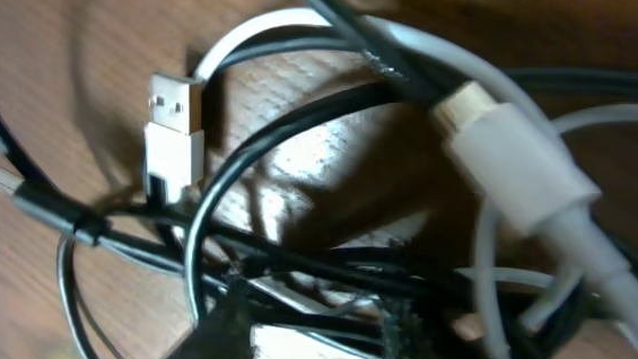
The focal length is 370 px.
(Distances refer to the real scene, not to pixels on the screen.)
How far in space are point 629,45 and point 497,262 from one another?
0.050 metres

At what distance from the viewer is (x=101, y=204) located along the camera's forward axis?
4.86 inches

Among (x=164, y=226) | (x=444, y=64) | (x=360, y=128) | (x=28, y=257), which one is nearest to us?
(x=444, y=64)

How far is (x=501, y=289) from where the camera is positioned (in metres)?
0.087

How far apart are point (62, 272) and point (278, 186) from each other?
10.0cm

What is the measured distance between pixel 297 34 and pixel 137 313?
4.93 inches

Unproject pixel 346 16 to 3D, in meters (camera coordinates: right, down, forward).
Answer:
(0.005, -0.028, 0.062)

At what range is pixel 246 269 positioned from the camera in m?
0.101

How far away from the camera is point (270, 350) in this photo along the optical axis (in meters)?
0.126

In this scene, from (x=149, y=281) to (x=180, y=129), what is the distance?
6.9 centimetres

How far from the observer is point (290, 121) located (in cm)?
8.1

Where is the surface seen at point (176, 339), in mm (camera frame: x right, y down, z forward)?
(-56, 62, 141)

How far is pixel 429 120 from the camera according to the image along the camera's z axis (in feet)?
0.261

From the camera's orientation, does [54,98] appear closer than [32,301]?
Yes

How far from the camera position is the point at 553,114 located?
0.236ft

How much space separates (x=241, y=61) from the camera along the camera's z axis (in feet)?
0.283

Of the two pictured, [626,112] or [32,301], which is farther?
[32,301]

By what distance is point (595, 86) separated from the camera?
0.066 metres

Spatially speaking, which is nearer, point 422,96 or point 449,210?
point 422,96

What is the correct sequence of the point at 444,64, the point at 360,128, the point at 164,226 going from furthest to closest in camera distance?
1. the point at 164,226
2. the point at 360,128
3. the point at 444,64

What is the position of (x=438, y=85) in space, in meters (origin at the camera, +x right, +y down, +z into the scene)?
(0.021, -0.016, 0.063)

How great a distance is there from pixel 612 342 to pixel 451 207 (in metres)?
0.049

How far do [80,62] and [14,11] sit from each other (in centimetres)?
2.5
